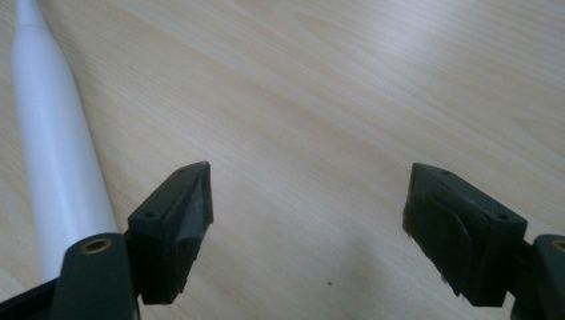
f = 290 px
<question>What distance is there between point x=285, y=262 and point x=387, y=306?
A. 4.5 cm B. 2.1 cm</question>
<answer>A.</answer>
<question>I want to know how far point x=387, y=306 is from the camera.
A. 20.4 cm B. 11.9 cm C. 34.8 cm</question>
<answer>B.</answer>
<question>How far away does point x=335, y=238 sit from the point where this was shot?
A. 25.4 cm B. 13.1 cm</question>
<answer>B.</answer>
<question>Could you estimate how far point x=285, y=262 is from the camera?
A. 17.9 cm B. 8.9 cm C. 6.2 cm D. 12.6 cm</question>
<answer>D.</answer>
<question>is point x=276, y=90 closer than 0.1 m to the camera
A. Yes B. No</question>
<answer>B.</answer>
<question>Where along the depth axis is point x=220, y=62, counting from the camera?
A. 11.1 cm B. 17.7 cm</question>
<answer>B.</answer>
